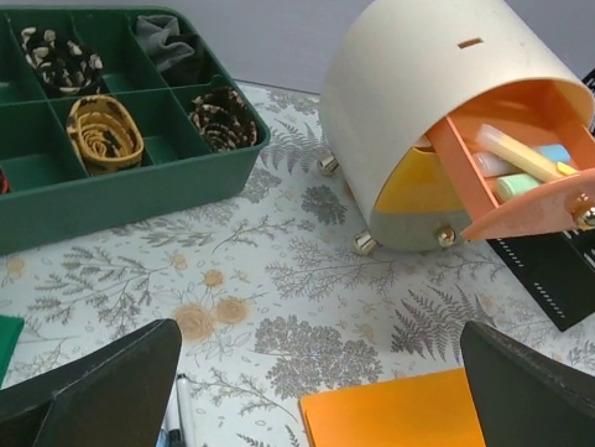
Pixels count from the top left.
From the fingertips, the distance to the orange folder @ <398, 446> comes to 330 millimetres.
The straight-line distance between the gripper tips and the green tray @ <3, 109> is 421 millimetres.
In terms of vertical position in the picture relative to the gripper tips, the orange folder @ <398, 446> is further down.
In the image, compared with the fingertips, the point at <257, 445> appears lower.
